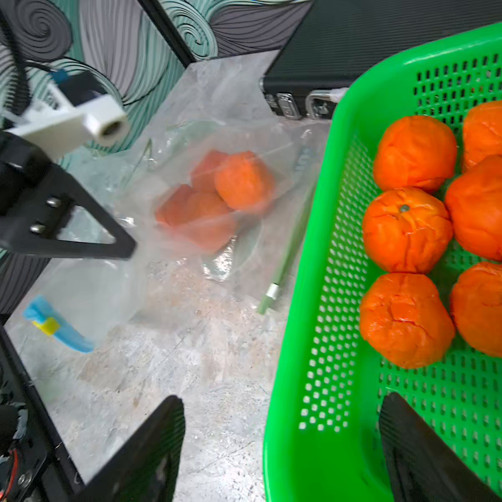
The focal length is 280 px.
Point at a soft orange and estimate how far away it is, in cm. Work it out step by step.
Pixel: (405, 323)
Opposite edges: (365, 339), (441, 303)
Span in the image = √((441 − 365)² + (339 − 303)²) = 84 px
Actual span ≈ 5.9 cm
Distance = focal length × actual span / span in the image = 280 × 5.9 / 84 = 19.7 cm
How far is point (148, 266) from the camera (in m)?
0.44
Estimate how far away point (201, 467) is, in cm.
27.4
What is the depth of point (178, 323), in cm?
36.7
